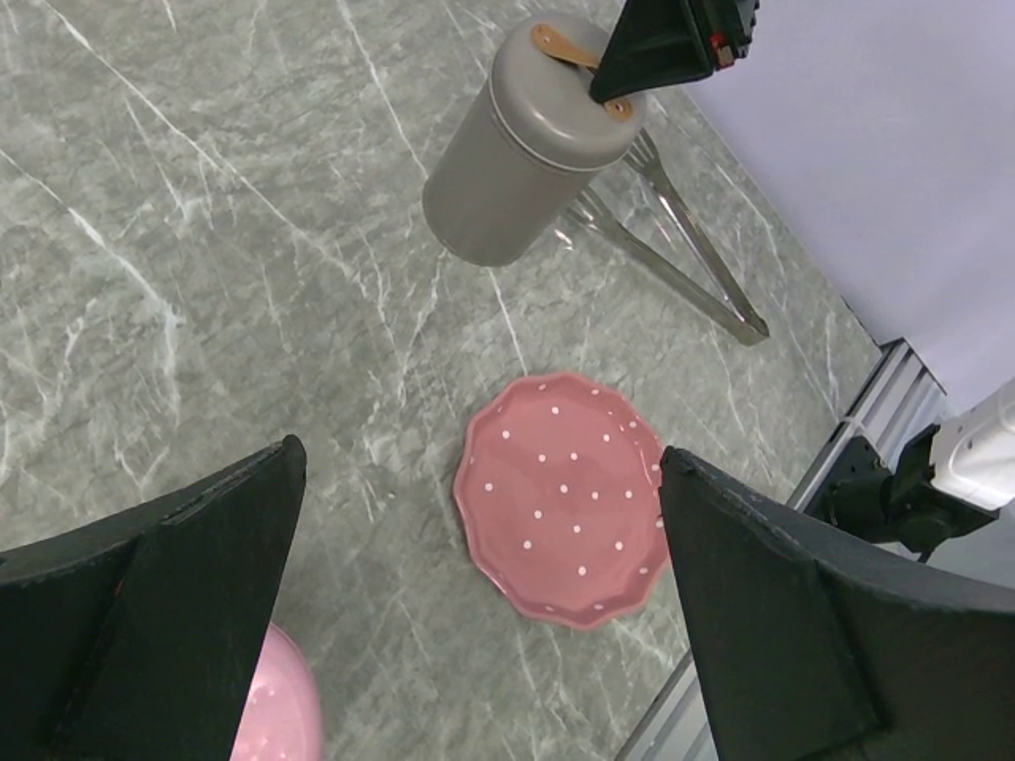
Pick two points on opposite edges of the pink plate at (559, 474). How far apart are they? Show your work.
Physical span ≈ 19.0 cm
Edge pixels: (550, 377), (568, 625)
Apparent span = √((568 - 550)² + (625 - 377)²) = 249 px
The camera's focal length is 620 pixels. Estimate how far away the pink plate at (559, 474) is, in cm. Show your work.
Depth = focal length · physical span / apparent span = 620 · 19.0 / 249 = 47.3 cm
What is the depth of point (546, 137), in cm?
39.4
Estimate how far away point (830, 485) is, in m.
0.630
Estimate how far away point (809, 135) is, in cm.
72.9
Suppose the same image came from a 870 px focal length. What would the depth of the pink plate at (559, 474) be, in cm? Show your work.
Depth = focal length · physical span / apparent span = 870 · 19.0 / 249 = 66.4 cm
